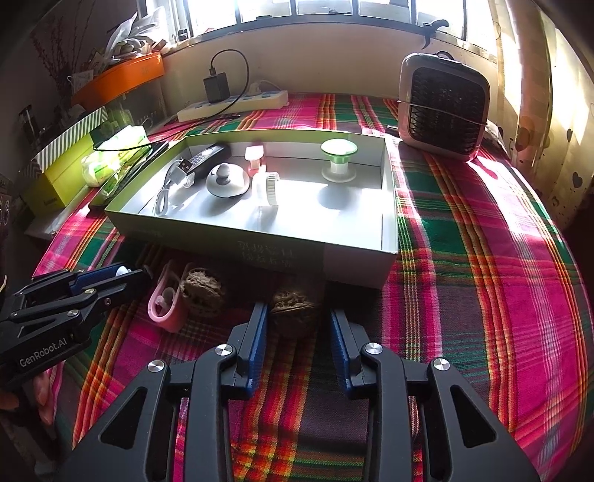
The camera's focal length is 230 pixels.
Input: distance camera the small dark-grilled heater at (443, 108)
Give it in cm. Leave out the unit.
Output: 18.6
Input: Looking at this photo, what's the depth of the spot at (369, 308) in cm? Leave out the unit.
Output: 12.7
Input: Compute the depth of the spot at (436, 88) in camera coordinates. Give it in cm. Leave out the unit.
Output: 17.4
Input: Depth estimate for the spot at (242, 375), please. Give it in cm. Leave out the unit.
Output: 7.0
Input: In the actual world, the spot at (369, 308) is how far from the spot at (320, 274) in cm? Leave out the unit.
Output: 3.6
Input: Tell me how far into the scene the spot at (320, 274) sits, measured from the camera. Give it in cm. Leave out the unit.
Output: 13.2
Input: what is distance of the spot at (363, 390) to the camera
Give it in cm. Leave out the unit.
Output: 6.5
